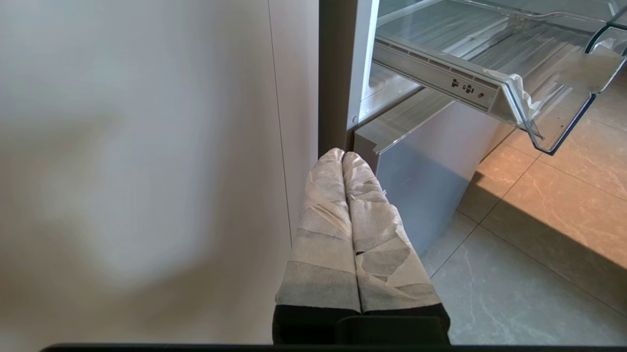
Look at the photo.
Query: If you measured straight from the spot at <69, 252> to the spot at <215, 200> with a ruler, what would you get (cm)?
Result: around 13.8 cm
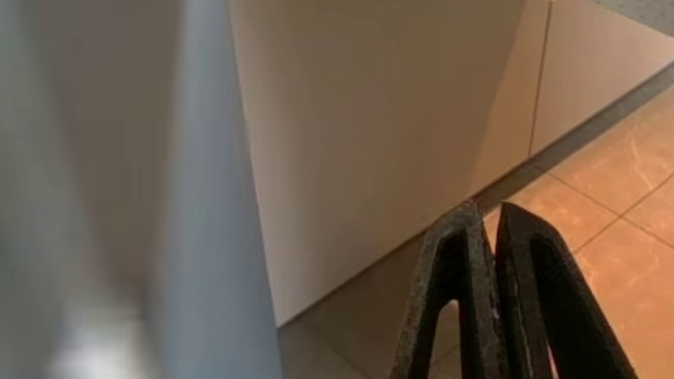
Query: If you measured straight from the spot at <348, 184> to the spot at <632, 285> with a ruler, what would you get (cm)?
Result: around 55.6 cm
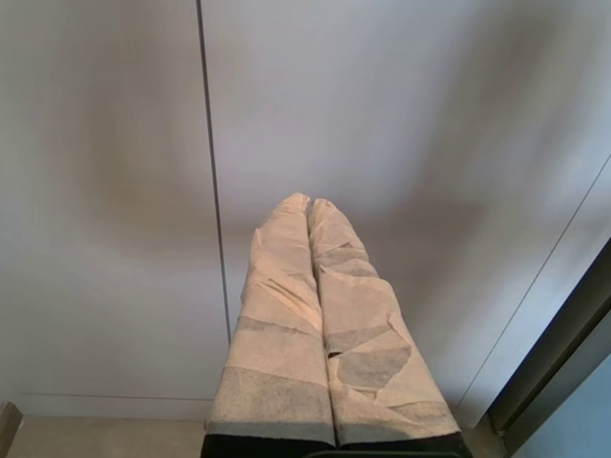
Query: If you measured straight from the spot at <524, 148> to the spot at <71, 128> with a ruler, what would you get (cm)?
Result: around 49.8 cm
